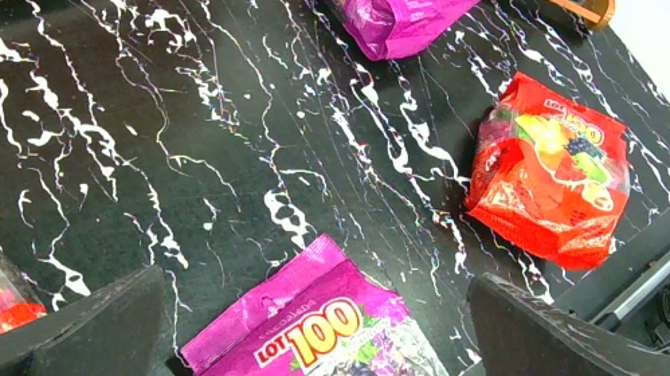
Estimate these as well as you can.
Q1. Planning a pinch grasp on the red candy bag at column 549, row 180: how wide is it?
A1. The real width of the red candy bag at column 549, row 180 is roughly 5.4 inches.

